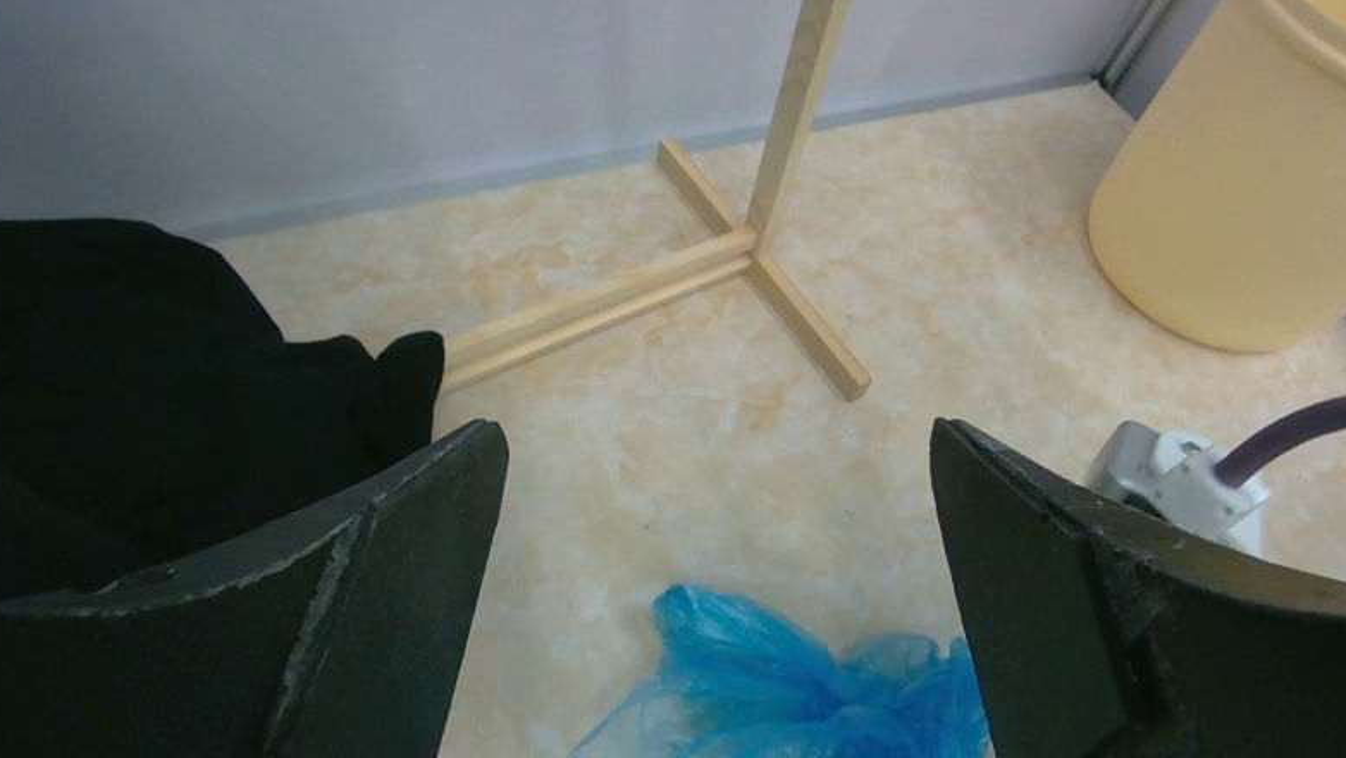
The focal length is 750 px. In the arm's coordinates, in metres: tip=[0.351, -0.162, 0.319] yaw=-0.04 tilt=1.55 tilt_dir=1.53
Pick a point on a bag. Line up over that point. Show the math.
Bag: at (751, 693)
Where the gripper would land: (640, 743)
Gap right in the image ~ 0.053 m
Gap up in the image ~ 0.020 m
Image right, in the arm's axes = (cos(yaw), sin(yaw)) = (cos(-0.04), sin(-0.04)) = (0.999, -0.040)
Image up, in the arm's axes = (-sin(yaw), cos(yaw)) = (0.040, 0.999)
Move = gap right * image right + gap up * image up = 0.053 * (0.999, -0.040) + 0.020 * (0.040, 0.999) = (0.054, 0.018) m
Target = tip + move = (0.351, -0.162) + (0.054, 0.018) = (0.405, -0.144) m
Length of the move = sqrt(0.054**2 + 0.018**2) = 0.057 m
Lined up before moving (within 0.02 m)? 0.057 >= 0.02, so no
